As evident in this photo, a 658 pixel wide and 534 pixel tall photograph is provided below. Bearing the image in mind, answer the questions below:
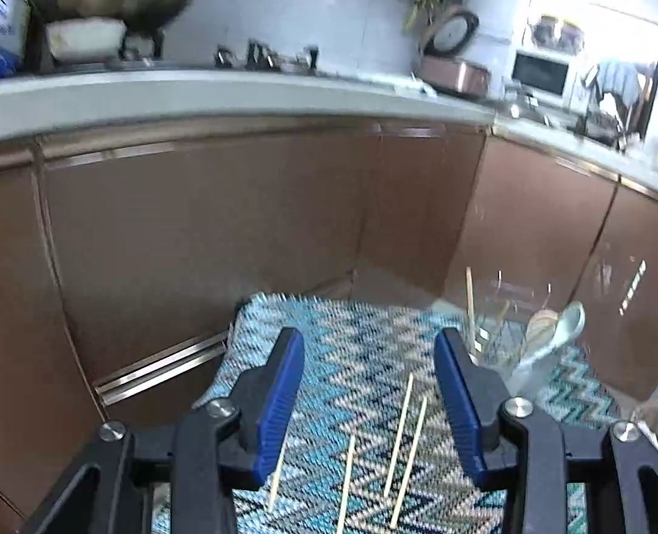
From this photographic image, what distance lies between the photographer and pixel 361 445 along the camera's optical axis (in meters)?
0.392

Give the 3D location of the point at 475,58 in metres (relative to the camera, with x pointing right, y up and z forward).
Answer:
(0.676, 0.982, 1.472)

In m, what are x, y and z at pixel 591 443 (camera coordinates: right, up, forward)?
(0.062, -0.045, 0.068)

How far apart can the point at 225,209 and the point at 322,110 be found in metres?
0.201

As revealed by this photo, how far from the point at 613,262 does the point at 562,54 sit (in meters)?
0.966

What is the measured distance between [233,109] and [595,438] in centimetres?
45.1

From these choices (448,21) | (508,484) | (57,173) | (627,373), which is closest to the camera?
(508,484)

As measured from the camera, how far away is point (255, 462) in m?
0.074

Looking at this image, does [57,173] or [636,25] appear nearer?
[57,173]

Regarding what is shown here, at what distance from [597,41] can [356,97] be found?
1.443 m

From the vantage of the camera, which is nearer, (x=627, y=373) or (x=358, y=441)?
(x=358, y=441)

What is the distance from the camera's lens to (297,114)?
49.2cm

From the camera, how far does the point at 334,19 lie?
110.0 centimetres

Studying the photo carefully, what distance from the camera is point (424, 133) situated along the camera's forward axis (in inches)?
30.62

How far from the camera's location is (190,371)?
0.549 m

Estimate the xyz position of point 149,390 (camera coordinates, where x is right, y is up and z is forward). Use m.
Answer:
(-0.273, -0.188, 0.498)

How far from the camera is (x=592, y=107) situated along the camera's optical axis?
3.626ft

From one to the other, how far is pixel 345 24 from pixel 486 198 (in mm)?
803

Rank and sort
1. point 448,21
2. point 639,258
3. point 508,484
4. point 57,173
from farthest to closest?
point 448,21 > point 639,258 > point 57,173 > point 508,484

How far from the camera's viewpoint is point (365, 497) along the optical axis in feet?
1.091

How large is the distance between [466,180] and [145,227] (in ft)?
3.183

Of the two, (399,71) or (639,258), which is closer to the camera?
(639,258)

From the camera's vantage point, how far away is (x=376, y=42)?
129.5 cm
